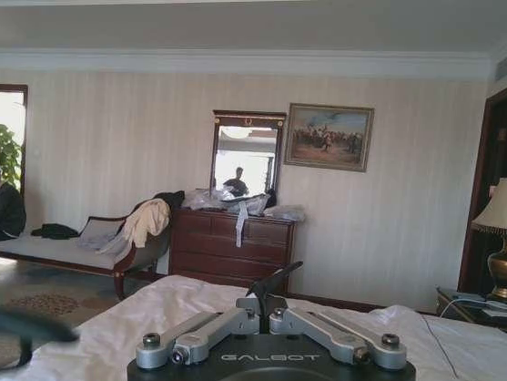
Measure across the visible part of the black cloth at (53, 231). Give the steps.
True size ≈ 49.0 cm
Opposite edges: (32, 231), (77, 231)
Size in pixels = 77 - 32 = 45 px
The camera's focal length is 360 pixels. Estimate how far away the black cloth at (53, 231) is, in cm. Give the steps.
Depth = focal length · true size / size in pixels = 360 · 49.0 / 45 = 392.0 cm
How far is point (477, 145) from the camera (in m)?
3.27
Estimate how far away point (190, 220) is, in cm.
339.6
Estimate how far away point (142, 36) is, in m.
3.51
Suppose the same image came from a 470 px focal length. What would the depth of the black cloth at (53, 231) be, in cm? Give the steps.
Depth = focal length · true size / size in pixels = 470 · 49.0 / 45 = 511.8 cm
